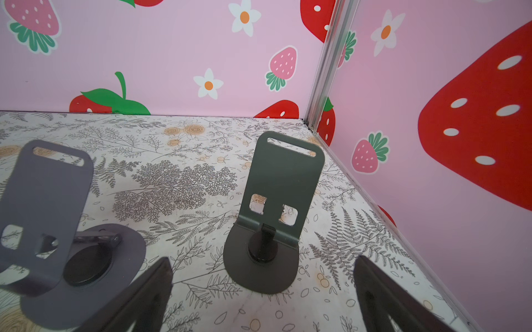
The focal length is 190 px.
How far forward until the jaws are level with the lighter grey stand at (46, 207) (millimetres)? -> 33 mm
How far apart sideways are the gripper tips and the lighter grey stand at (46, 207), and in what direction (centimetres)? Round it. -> Left by 14 cm
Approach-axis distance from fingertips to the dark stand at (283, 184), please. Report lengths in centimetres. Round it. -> 7 cm
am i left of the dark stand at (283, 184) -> Yep
